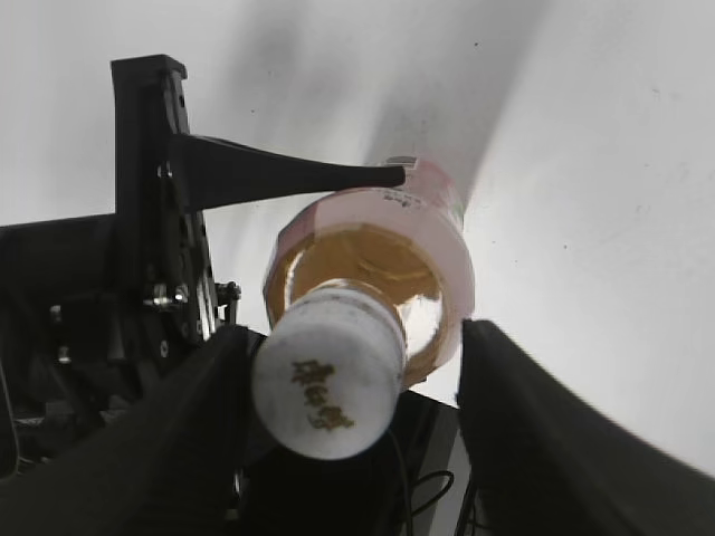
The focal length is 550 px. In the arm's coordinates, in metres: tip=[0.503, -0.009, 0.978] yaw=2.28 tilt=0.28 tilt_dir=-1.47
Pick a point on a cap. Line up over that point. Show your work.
Cap: at (330, 385)
Going straight down, the gripper lands at: (354, 362)
Error right in the picture ≈ 0.000 m
Error up in the picture ≈ 0.006 m, after correcting for the viewing angle (in raw pixels, the point is below the landing spot)
Picture right, in the arm's axes = (cos(yaw), sin(yaw)) = (cos(2.28), sin(2.28)) = (-0.651, 0.759)
Picture up, in the arm's axes = (-sin(yaw), cos(yaw)) = (-0.759, -0.651)
Move = error right × picture right + error up × picture up = 0.000 × (-0.651, 0.759) + 0.006 × (-0.759, -0.651) = (-0.005, -0.004) m
Target = tip + move = (0.503, -0.009) + (-0.005, -0.004) = (0.498, -0.013) m
Length of the move = √((-0.005)² + (-0.004)²) = 0.006 m
Lined up before the move (within 0.02 m)? 0.006 < 0.02, so yes
